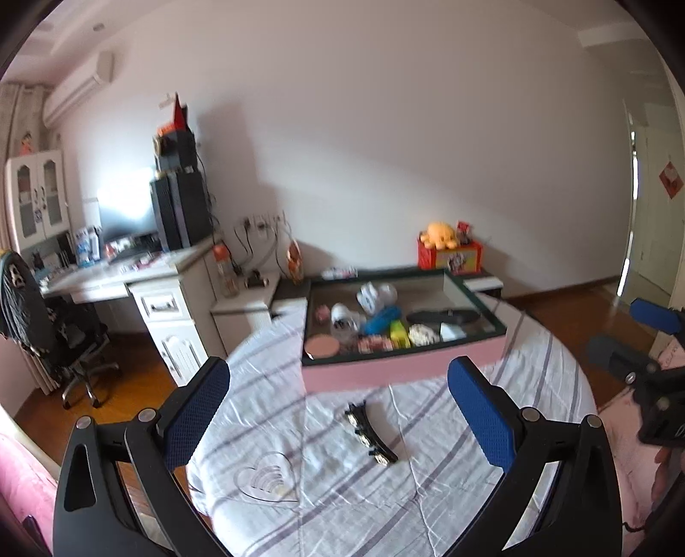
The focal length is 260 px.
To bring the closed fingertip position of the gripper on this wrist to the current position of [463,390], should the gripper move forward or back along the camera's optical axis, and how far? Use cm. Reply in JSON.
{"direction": "back", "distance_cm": 4.1}

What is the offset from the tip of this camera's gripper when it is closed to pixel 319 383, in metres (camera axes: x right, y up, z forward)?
(-0.021, -0.092, 0.184)

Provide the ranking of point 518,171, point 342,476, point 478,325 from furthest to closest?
1. point 518,171
2. point 478,325
3. point 342,476

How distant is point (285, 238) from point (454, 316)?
1.206 metres

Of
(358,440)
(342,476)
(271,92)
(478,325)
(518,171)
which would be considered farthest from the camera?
(518,171)

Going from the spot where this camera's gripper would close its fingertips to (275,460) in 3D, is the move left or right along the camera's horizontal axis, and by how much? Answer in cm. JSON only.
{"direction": "left", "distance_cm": 6.3}

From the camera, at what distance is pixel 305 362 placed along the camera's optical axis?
0.306 m

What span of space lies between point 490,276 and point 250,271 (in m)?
1.353

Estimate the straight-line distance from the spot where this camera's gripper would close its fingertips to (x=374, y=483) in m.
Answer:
0.173

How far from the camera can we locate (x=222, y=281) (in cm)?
122.2

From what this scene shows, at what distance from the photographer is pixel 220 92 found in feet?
3.546

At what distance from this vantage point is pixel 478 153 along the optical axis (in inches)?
49.91

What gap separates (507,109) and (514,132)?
6.24 inches

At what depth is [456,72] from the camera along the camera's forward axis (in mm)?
1071

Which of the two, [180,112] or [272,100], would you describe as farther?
[272,100]

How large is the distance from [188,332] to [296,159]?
998 mm

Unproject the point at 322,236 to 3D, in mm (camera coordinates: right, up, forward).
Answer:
(-78, 249, 1433)

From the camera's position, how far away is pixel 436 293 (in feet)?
1.715

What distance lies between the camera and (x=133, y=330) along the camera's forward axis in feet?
5.413

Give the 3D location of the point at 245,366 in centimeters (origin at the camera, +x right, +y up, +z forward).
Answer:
(-13.8, -12.9, 37.1)

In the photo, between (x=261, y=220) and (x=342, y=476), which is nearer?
(x=342, y=476)

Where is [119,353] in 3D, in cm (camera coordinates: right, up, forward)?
(-170.2, -55.7, 149.0)

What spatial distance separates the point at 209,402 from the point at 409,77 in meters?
1.625

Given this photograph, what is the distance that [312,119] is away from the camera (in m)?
1.186

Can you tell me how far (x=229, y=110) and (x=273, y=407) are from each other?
1.463 meters

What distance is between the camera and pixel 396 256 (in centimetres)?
149.2

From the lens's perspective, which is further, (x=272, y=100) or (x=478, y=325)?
(x=272, y=100)
